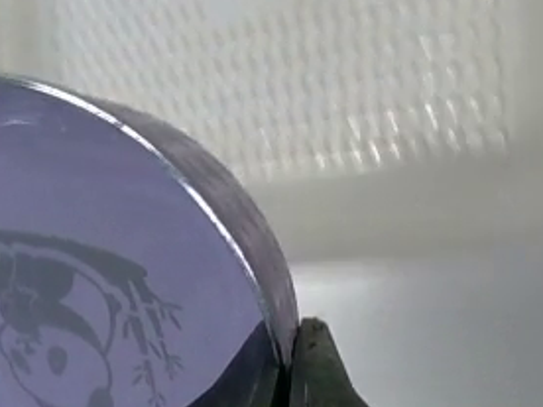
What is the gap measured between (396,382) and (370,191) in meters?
0.092

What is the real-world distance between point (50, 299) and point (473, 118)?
0.224 meters

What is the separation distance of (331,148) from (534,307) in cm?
12.1

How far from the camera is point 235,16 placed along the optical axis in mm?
398

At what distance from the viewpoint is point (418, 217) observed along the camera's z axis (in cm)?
35.9

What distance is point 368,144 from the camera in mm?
368

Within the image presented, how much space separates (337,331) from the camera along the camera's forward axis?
37.5cm

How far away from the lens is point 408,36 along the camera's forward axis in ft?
1.178

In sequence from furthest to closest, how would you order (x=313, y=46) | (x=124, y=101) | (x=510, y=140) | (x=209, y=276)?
1. (x=124, y=101)
2. (x=313, y=46)
3. (x=510, y=140)
4. (x=209, y=276)

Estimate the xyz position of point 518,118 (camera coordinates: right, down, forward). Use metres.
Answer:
(0.110, -0.038, 0.339)

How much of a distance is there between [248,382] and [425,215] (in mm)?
262

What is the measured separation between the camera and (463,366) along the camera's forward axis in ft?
1.143

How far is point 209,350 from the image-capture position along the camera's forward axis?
16.9cm

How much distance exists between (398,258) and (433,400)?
2.69 inches

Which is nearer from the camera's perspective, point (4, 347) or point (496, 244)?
point (4, 347)

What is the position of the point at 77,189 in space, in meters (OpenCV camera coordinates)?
(-0.042, -0.003, 0.171)

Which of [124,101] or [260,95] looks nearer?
[260,95]

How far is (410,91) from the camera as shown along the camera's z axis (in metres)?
0.359

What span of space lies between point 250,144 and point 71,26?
5.21 inches

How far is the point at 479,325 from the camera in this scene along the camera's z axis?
1.135ft

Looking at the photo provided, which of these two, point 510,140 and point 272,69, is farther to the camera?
point 272,69

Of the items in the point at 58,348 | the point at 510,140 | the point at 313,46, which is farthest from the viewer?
the point at 313,46

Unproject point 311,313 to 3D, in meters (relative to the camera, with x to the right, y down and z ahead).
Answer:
(0.020, 0.055, 0.382)
